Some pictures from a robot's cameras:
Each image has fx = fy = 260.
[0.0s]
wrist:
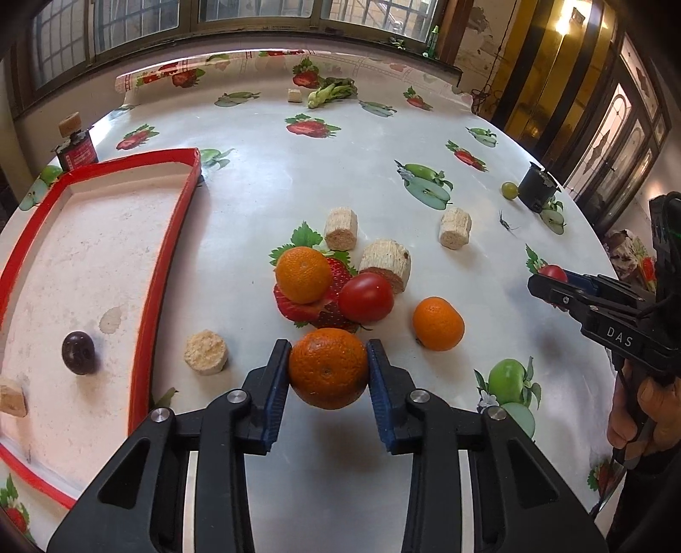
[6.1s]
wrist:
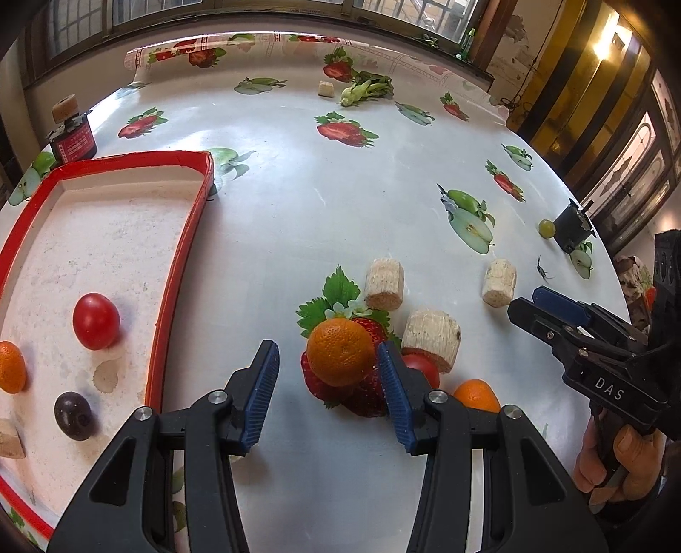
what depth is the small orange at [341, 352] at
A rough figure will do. 12 cm
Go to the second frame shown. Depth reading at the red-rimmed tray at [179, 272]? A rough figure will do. 13 cm
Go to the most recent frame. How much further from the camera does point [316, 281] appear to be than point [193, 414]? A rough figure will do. 10 cm
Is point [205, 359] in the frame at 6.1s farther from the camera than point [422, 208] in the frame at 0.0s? no
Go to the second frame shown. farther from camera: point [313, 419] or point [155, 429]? point [313, 419]
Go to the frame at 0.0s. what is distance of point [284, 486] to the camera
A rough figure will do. 10 cm
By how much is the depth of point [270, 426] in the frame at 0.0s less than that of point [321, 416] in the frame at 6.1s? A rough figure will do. 6 cm
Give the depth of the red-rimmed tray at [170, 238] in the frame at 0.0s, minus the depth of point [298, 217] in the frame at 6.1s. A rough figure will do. -4 cm
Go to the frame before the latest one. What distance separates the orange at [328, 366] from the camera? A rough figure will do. 10 cm
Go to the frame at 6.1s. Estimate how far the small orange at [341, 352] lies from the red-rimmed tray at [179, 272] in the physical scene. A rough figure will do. 10 cm
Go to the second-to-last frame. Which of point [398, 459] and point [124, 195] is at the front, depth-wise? point [398, 459]
